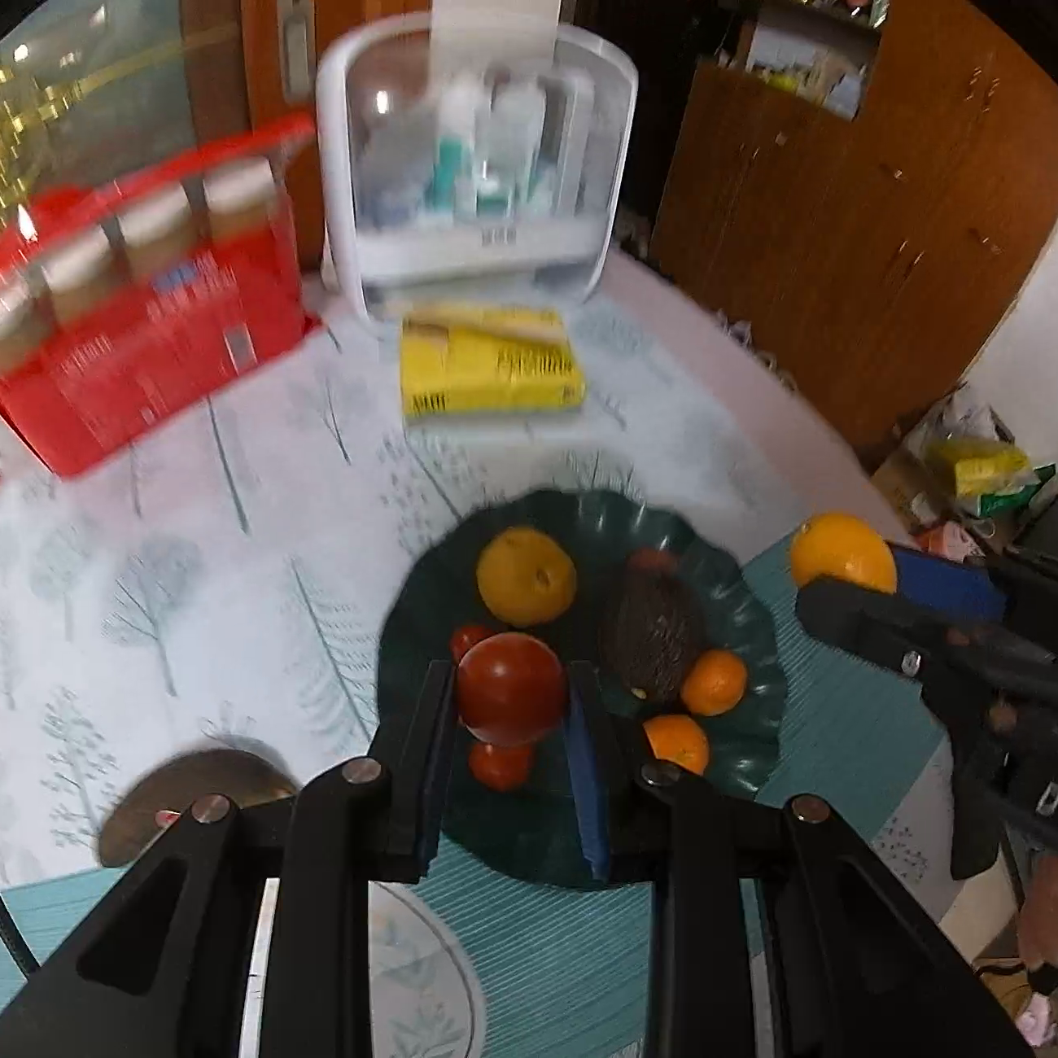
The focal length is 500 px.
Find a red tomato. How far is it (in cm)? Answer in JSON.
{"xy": [511, 684], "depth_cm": 10.3}
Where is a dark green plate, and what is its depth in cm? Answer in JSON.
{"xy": [525, 832], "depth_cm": 22.8}
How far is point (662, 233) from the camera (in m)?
1.757
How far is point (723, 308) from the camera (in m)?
1.685
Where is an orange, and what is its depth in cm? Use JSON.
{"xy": [832, 545], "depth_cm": 10.8}
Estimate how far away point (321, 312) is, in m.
0.443
